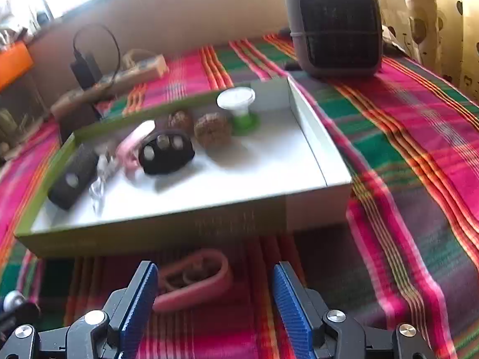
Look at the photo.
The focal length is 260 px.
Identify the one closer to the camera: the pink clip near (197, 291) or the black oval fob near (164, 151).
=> I'd say the pink clip.
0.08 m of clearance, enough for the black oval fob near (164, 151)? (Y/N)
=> Y
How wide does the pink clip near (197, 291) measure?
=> Around 3 cm across.
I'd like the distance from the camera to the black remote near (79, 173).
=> The camera is 22 cm from the black remote near (79, 173).
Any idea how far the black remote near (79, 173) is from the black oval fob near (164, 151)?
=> Somewhere around 9 cm.
